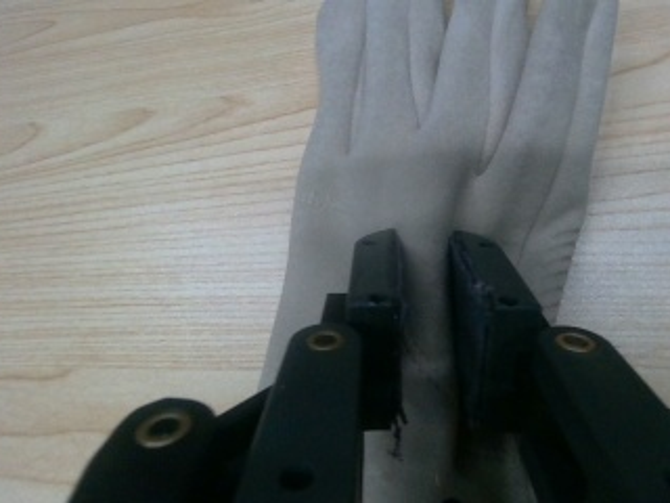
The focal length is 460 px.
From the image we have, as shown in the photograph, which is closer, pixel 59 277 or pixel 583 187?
pixel 583 187

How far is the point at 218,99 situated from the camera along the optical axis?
16.9 cm

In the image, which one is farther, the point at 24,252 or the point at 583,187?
the point at 24,252

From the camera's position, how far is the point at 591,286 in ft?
0.35

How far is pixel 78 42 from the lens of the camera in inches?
8.25

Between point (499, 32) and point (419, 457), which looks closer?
point (419, 457)

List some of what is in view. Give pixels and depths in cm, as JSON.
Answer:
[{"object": "beige knit glove", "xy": [438, 137], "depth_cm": 11.5}]

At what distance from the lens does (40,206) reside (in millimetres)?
173

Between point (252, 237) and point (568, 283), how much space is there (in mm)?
89

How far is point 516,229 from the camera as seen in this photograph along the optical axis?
0.10m

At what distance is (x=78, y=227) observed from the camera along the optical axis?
0.534 ft

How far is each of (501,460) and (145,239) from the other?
0.12 meters

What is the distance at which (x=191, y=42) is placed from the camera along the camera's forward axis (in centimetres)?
18.8

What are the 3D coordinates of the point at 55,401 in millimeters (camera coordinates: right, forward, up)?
(-79, 137, -43)

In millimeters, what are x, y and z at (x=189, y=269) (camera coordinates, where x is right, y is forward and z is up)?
(-43, 142, -5)

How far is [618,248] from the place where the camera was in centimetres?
10.9

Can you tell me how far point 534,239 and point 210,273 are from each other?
0.300 feet

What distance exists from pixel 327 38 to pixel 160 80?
7.0 cm
